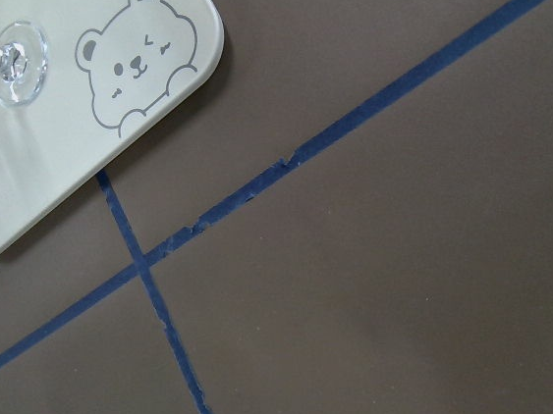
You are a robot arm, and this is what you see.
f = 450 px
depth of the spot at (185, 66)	306 millimeters
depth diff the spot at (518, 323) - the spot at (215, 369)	-73 millimeters
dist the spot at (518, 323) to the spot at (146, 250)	234 millimeters
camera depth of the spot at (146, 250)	321 millimeters
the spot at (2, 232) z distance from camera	383 millimeters
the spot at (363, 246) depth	255 millimeters
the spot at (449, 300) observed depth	236 millimeters
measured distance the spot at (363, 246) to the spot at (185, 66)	169 millimeters
